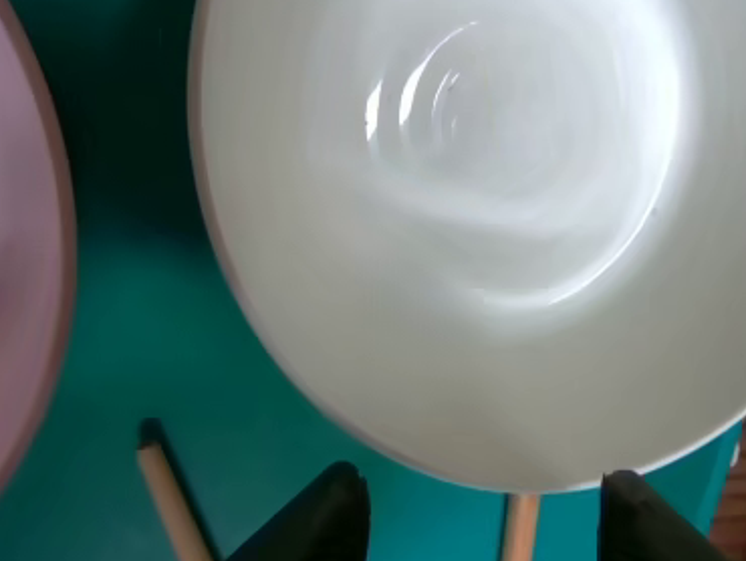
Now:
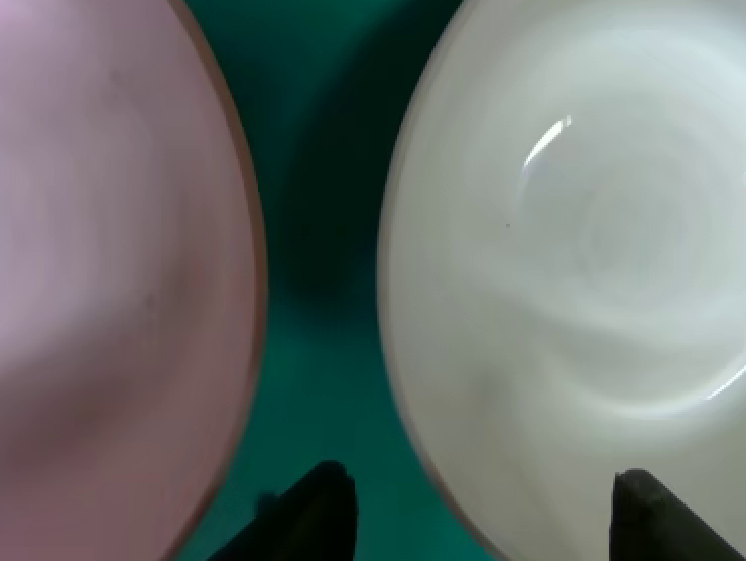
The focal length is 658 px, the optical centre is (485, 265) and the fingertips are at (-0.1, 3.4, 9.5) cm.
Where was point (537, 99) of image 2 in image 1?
out of view
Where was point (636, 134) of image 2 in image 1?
[489, 22]
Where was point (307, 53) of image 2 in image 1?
out of view
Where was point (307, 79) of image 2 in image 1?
[106, 4]
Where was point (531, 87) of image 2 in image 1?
out of view
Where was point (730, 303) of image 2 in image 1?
[603, 186]
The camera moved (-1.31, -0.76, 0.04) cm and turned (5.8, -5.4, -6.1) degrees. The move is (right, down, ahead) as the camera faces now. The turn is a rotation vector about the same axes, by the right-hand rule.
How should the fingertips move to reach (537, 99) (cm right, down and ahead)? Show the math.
Match in image 1: out of view, so can't triangulate
Depth by eye: about 13.0 cm
Right of the camera = (x - centre x) * depth / focal length = (537 - 485) * 13.0 / 658 = 1.0 cm
Down from the camera = (y - centre y) * depth / focal length = (99 - 265) * 13.0 / 658 = -3.3 cm
From the fingertips = (right, down, depth) - fingertips = (1.0, -3.3, 13.0) - (-0.1, 3.4, 9.5) = (1.1, -6.7, 3.5) cm
Between the fingers? no
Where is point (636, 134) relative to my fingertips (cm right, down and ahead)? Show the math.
Match in image 1: (489, 22)
Lens distortion: small
With the camera's turn undone = (489, 22) rotated by (-5.8, 5.4, 6.1) degrees = (572, 99)
Disparity in x = 572 - 636 = -64 px
Pixels from centre = 572 - 485 = 87 px
Depth = (focal length * move right - pixels from centre * move ahead) / disparity = (658 * (-1.31) - 87 * 0.04) / (-64) = (-861.98 - 3.48) / (-64) = -865.46 / (-64) = 13.5 cm
Right of the camera = (x - centre x) * depth / focal length = (636 - 485) * 13.5 / 658 = 3.1 cm
Down from the camera = (y - centre y) * depth / focal length = (134 - 265) * 13.5 / 658 = -2.7 cm
From the fingertips = (right, down, depth) - fingertips = (3.1, -2.7, 13.5) - (-0.1, 3.4, 9.5) = (3.2, -6.1, 4.0) cm
Between the fingers? no
